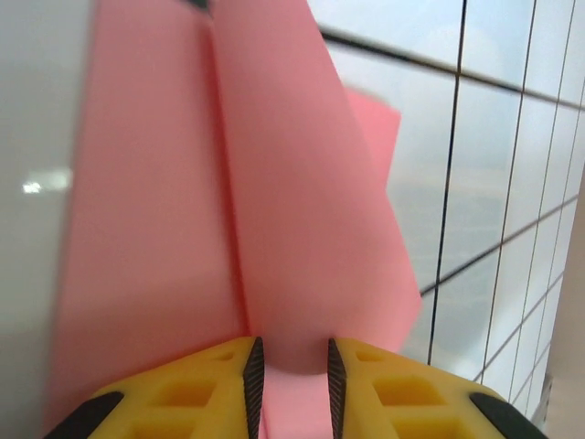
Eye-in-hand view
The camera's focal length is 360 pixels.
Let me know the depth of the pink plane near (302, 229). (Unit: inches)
3.8 inches.
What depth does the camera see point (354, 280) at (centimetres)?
11.3 centimetres.
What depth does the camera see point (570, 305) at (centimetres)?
54.2 centimetres.
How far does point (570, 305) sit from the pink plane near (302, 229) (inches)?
24.6 inches.
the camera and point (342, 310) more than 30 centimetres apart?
No.
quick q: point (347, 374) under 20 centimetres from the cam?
Yes.
